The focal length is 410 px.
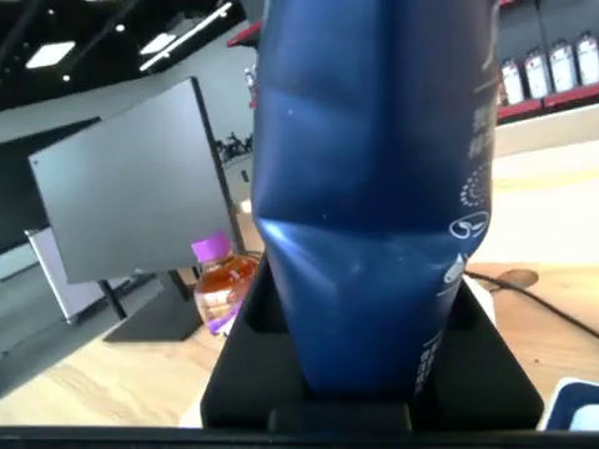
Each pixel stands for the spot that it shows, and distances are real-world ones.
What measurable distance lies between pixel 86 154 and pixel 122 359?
37.3cm

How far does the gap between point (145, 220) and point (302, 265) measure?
2.436ft

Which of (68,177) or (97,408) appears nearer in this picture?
(97,408)

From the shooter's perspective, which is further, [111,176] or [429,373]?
[111,176]

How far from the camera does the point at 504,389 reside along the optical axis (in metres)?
0.068

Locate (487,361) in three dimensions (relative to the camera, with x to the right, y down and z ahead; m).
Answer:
(0.034, 0.025, 0.073)

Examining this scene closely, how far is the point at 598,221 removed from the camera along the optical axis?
1.444 feet

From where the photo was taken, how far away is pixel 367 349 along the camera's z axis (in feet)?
0.196

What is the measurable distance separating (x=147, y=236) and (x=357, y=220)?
758 mm

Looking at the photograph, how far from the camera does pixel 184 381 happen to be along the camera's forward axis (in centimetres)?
59.1

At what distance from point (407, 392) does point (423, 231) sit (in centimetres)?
3.0

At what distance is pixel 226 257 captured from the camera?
13.51 inches

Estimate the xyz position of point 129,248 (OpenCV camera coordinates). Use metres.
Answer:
(-0.321, 0.047, 0.794)

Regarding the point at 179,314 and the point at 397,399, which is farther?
the point at 179,314

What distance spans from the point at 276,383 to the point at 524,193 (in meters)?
0.493

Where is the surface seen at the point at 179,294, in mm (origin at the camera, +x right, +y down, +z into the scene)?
(-236, 140, 824)

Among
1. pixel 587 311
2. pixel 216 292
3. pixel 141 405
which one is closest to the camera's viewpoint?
pixel 216 292

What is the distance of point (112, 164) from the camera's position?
734 millimetres

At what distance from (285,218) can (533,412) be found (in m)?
0.052

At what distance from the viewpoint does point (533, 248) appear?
0.498 m

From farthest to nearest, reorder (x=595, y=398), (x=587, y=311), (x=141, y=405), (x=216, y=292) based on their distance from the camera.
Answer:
1. (x=141, y=405)
2. (x=587, y=311)
3. (x=216, y=292)
4. (x=595, y=398)

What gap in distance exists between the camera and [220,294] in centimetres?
32.8

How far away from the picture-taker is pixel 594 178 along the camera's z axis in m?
0.426
